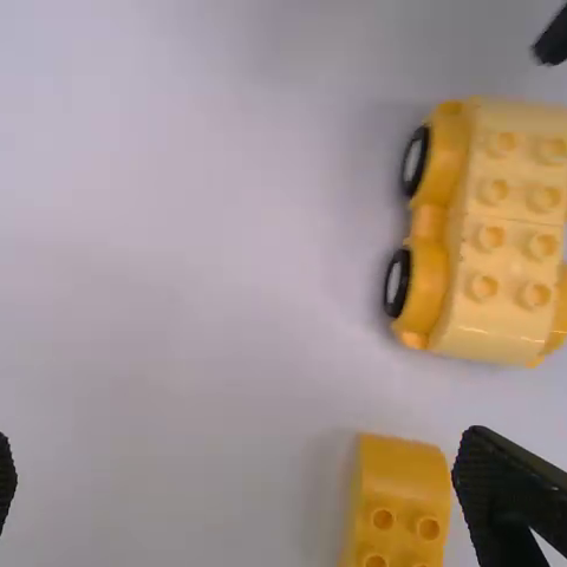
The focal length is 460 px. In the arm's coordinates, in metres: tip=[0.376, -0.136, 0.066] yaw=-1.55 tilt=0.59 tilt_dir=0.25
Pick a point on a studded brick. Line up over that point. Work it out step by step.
Studded brick: pixel (399, 502)
Going straight down, the gripper lands at: (271, 398)
Offset right in the image ≈ 0.046 m
Offset up in the image ≈ -0.035 m
Image right, in the arm's axes = (cos(yaw), sin(yaw)) = (cos(-1.55), sin(-1.55)) = (0.021, -1.000)
Image up, in the arm's axes = (-sin(yaw), cos(yaw)) = (1.000, 0.021)
Move = offset right × image right + offset up × image up = 0.046 × (0.021, -1.000) + (-0.035) × (1.000, 0.021) = (-0.034, -0.047) m
Goal = tip + move = (0.376, -0.136) + (-0.034, -0.047) = (0.342, -0.183) m
Length of the move = √((-0.034)² + (-0.047)²) = 0.058 m
Lined up to begin with (within 0.02 m)? 0.058 ≥ 0.02, so no
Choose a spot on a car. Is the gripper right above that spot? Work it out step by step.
Car: pixel (501, 230)
Going straight down, the gripper lands at: (271, 398)
Offset right in the image ≈ 0.078 m
Offset up in the image ≈ 0.057 m
Image right, in the arm's axes = (cos(yaw), sin(yaw)) = (cos(-1.55), sin(-1.55)) = (0.021, -1.000)
Image up, in the arm's axes = (-sin(yaw), cos(yaw)) = (1.000, 0.021)
Move = offset right × image right + offset up × image up = 0.078 × (0.021, -1.000) + 0.057 × (1.000, 0.021) = (0.059, -0.077) m
Goal = tip + move = (0.376, -0.136) + (0.059, -0.077) = (0.435, -0.213) m
Length of the move = √(0.059² + (-0.077)²) = 0.097 m
Lined up (within 0.02 m)? 0.097 ≥ 0.02, so no
